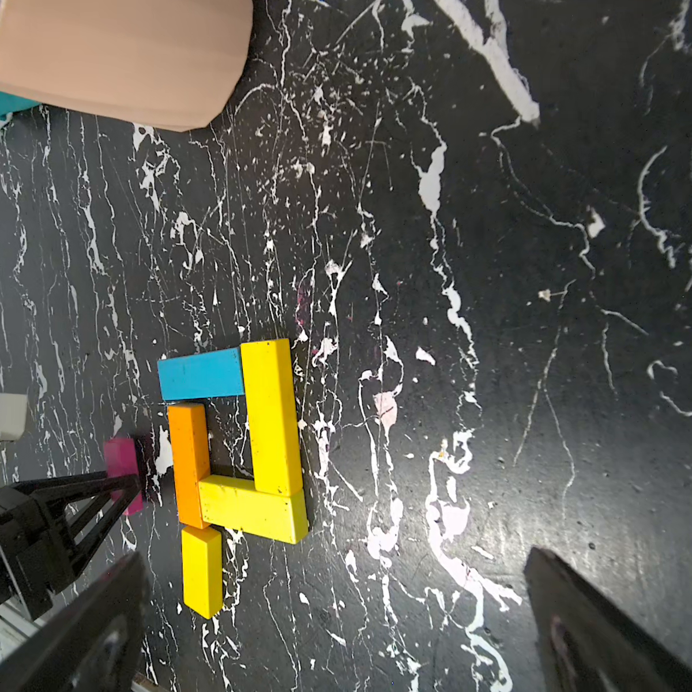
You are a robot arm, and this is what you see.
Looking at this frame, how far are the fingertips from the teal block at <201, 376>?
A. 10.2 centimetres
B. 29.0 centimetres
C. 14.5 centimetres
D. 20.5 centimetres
D
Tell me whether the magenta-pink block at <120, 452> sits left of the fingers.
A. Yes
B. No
A
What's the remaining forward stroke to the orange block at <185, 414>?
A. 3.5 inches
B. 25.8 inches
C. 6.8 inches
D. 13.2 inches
C
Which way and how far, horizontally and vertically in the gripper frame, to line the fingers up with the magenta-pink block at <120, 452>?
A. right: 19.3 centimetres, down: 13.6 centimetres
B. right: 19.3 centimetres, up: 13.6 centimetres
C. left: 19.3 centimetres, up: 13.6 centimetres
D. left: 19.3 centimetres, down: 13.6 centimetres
D
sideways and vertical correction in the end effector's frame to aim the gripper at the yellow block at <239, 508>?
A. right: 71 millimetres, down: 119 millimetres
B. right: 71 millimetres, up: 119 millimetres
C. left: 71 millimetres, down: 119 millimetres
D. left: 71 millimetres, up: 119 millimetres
C
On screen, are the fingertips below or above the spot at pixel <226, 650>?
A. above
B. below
A
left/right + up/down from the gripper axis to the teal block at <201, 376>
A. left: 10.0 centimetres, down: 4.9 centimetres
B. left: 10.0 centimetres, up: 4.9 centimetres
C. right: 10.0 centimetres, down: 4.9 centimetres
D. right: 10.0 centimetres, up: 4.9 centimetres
A
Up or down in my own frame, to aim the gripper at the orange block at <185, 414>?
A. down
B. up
A
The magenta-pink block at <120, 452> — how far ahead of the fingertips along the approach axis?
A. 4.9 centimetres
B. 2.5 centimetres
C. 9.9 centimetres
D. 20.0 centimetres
D
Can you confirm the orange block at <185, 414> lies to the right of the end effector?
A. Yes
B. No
B
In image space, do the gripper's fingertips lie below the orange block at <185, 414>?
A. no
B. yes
B
